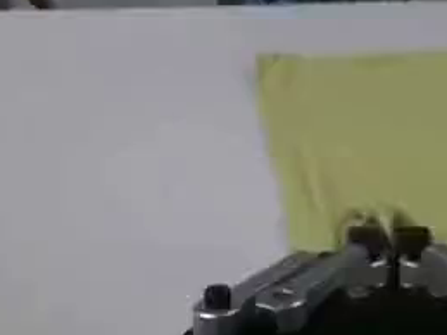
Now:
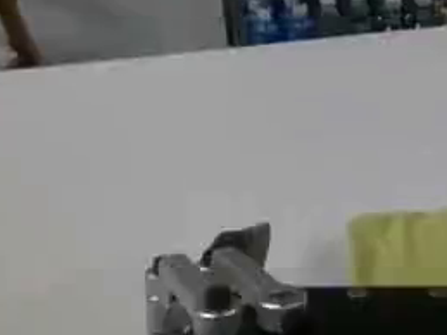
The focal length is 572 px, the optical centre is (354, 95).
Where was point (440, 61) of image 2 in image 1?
[350, 27]
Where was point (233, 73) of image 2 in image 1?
[197, 24]
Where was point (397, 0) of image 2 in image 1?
out of view
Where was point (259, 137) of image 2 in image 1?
[204, 65]
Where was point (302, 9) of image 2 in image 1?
out of view
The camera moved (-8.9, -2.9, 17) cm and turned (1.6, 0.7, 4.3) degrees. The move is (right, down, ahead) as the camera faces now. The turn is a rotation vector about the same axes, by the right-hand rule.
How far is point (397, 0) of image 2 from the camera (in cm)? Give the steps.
In image 1: out of view, so can't triangulate
Depth ≈ 130.3 cm
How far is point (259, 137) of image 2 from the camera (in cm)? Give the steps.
In image 1: (204, 65)
Lens distortion: small
Corrected for the turn = (204, 65) rotated by (-1.6, -0.7, -4.3) degrees = (195, 93)
Shift in x = 195 − 259 = -64 px
Pixels from centre = 195 − 354 = -159 px
Depth = (focal length × move right − pixels from centre × move ahead) ÷ shift = (572 × (-8.9) − (-159) × 17) ÷ (-64) = (-5090.8 − (-2703)) ÷ (-64) = -2387.8 ÷ (-64) = 37.3 cm
